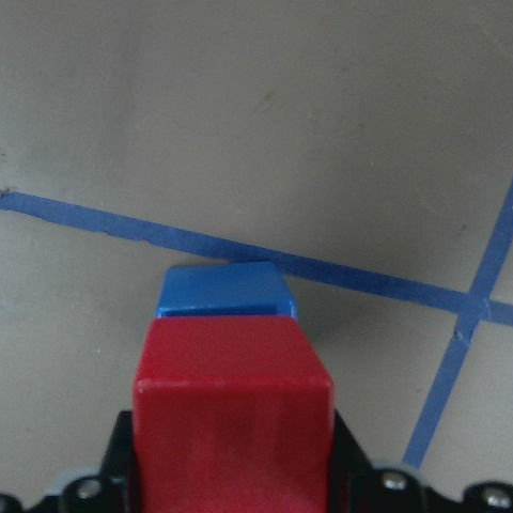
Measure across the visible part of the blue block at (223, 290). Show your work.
Actual size ≈ 4.9 cm
Endpoints: (160, 290), (289, 290)
Apparent size = 289 - 160 = 129 px
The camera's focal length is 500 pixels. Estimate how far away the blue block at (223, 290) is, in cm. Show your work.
Depth = focal length * actual size / apparent size = 500 * 4.9 / 129 = 19.0 cm
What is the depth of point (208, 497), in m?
0.13
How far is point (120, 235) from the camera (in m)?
0.22
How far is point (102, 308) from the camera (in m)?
0.23
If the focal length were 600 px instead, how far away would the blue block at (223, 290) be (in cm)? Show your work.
Depth = focal length * actual size / apparent size = 600 * 4.9 / 129 = 22.8 cm
